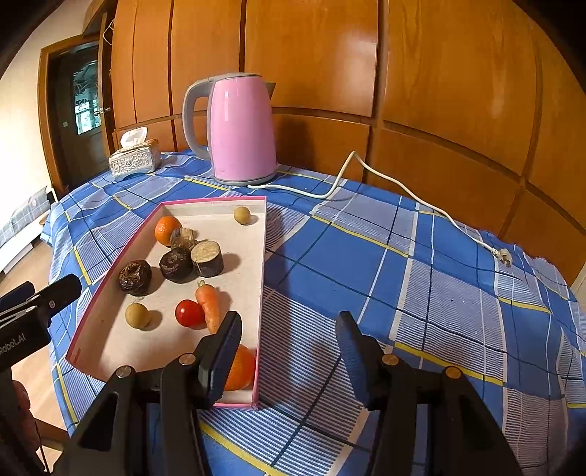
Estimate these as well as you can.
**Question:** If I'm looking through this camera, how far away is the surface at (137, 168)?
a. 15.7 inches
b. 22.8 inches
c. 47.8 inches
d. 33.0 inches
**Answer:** b.

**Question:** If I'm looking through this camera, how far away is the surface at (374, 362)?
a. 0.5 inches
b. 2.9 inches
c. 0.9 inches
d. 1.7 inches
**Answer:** b.

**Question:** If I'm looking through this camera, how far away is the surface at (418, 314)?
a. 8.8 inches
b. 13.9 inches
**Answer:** a.

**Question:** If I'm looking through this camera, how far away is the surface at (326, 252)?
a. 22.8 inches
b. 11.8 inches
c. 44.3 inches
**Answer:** b.

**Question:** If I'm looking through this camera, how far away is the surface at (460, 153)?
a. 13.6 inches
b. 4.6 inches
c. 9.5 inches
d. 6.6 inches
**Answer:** a.

